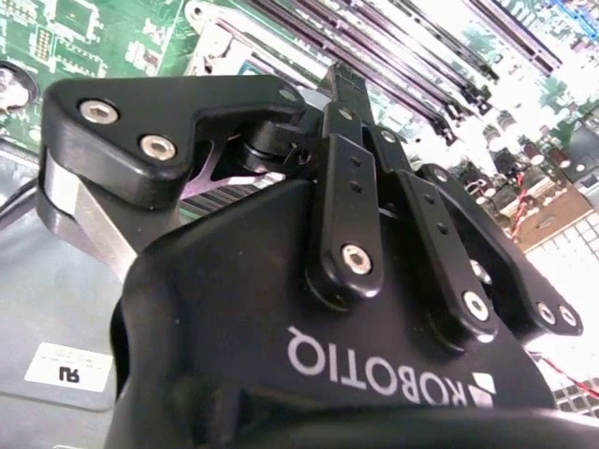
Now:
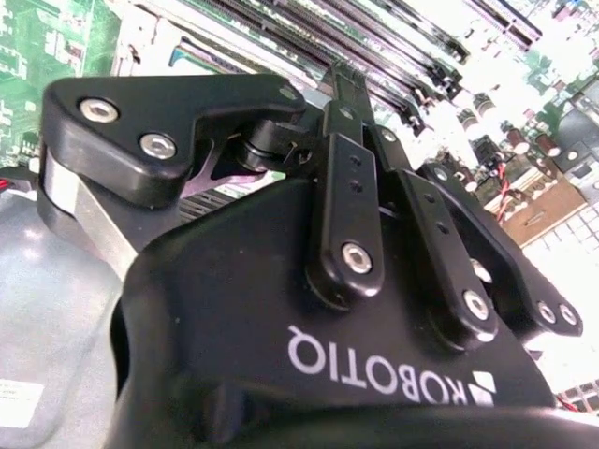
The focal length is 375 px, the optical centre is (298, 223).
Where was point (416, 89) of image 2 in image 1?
[449, 104]
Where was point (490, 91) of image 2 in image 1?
[512, 109]
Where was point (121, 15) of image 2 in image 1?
[199, 30]
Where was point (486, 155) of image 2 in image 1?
[505, 165]
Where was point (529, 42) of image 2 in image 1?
[551, 69]
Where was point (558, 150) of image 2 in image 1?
[568, 162]
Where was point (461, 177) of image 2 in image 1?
[483, 183]
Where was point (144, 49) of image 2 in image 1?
[217, 60]
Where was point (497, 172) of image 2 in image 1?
[515, 180]
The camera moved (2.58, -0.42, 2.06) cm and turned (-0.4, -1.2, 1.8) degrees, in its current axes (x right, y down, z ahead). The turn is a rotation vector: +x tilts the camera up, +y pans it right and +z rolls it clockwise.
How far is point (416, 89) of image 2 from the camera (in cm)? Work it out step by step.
Same point in image 1: (449, 104)
Lens distortion: small
Corrected for the turn = (449, 104) rotated by (0.4, 1.2, -1.8) degrees = (455, 95)
Disparity in x = 455 - 416 = 39 px
Pixels from centre = 455 - 298 = 157 px
Depth = (focal length · move right - pixels from centre · move ahead) / disparity = (375 · 2.58 - 157 · 2.06) / 39 = (967.5 - 323.42) / 39 = 644.08 / 39 = 16.5 cm
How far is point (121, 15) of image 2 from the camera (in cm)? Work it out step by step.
Same point in image 1: (199, 30)
Lens distortion: small
Corrected for the turn = (199, 30) rotated by (0.4, 1.2, -1.8) degrees = (201, 31)
Disparity in x = 201 - 121 = 80 px
Pixels from centre = 201 - 298 = -97 px
Depth = (focal length · move right - pixels from centre · move ahead) / disparity = (375 · 2.58 - (-97) · 2.06) / 80 = (967.5 - (-199.82)) / 80 = 1167.32 / 80 = 14.6 cm
